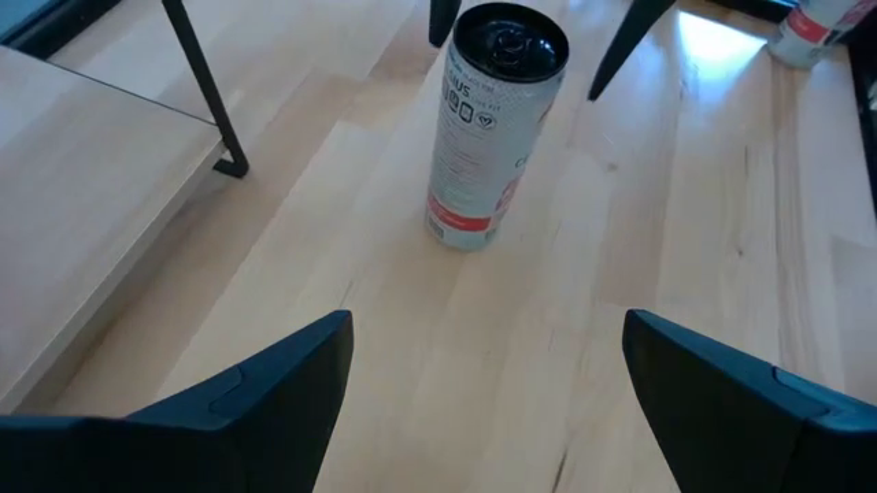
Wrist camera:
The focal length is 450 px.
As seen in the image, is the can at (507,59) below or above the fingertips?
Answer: Above.
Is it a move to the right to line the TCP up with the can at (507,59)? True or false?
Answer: true
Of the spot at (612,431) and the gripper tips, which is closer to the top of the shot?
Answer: The gripper tips.
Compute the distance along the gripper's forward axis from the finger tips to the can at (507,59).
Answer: Approximately 123 millimeters.
